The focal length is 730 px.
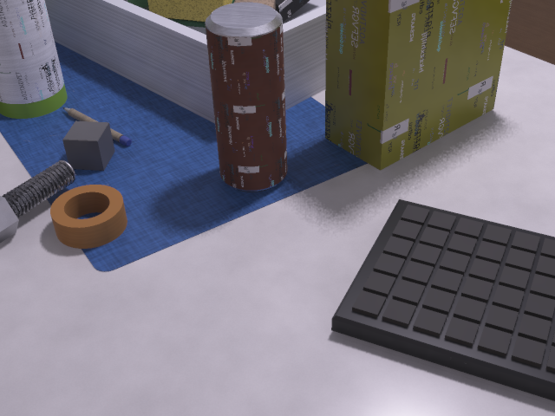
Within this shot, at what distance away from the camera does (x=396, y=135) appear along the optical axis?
1.868ft

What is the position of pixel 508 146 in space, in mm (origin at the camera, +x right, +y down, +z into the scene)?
(192, -51, 601)

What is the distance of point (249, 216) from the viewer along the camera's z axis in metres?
0.538

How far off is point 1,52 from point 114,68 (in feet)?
0.417

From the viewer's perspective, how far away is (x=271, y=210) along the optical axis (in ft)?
1.782

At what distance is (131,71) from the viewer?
2.317 feet

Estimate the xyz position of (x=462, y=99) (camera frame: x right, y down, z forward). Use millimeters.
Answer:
(155, -91, 607)

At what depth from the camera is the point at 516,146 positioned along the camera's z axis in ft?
1.972

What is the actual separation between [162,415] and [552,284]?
24.7 centimetres

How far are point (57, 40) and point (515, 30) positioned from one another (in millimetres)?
2079

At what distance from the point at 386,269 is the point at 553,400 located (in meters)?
0.125

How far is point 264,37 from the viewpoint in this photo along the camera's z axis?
48.4cm

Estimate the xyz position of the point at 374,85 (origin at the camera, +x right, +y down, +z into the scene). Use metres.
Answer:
(0.072, -0.092, 0.541)

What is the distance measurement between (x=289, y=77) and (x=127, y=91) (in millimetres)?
163

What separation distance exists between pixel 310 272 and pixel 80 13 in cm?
39.9

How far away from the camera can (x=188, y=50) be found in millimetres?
622

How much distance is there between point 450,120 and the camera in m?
0.610

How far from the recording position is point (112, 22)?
68.9 cm
